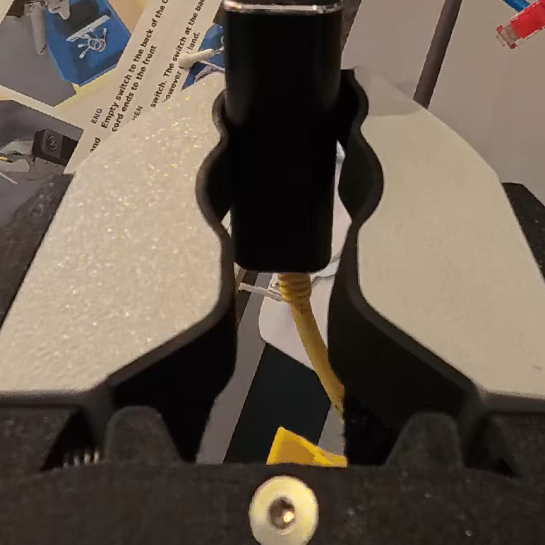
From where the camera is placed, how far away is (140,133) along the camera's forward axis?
10.2 cm

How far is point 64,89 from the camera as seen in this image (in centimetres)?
36.2

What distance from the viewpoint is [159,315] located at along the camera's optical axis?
0.247 ft

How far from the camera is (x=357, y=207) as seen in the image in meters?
0.101

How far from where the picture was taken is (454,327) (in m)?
0.074

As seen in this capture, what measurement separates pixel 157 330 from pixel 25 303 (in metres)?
0.018

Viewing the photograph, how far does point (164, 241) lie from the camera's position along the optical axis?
8.3 centimetres

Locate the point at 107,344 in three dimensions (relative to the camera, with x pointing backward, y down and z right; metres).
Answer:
(-0.073, 0.007, -0.019)

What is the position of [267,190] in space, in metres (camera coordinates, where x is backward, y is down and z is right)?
(-0.112, -0.017, -0.001)

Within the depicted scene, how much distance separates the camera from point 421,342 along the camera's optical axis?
72 millimetres

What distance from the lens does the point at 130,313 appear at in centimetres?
7.6

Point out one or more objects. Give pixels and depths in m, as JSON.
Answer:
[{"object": "black switch", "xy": [285, 120], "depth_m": 0.102}]
